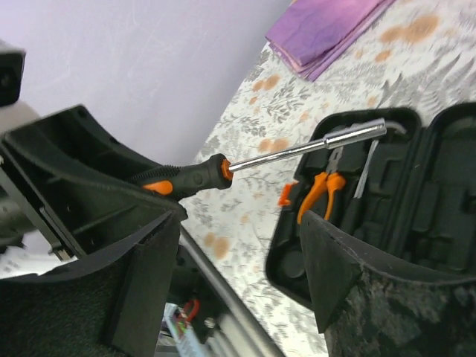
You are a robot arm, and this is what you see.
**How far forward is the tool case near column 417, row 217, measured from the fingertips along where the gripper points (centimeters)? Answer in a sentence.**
In the pointing direction, the distance still to close between the jaws and the tool case near column 417, row 217 is 7.4 centimeters.

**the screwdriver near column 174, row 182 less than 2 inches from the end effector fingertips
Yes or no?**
no

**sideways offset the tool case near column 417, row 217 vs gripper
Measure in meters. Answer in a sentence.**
I need to move sideways to line up with the tool case near column 417, row 217, and the move is 0.174 meters to the right.

